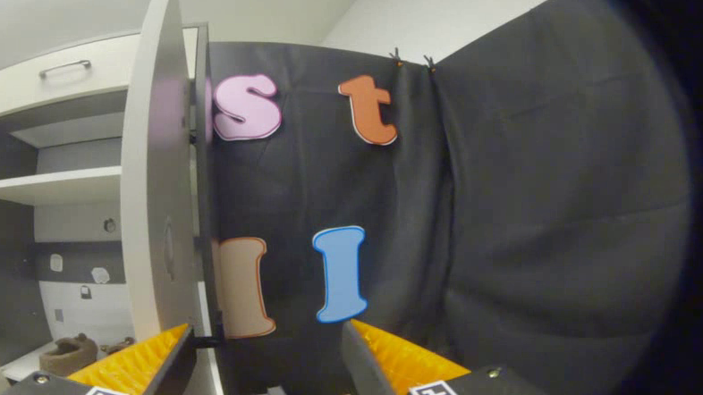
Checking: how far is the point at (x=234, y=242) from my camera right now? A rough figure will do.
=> 687 millimetres
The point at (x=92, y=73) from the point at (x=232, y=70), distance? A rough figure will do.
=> 499 millimetres
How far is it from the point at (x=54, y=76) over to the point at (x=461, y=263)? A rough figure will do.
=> 1179 millimetres
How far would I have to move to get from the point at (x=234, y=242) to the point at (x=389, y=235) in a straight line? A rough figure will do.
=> 453 millimetres
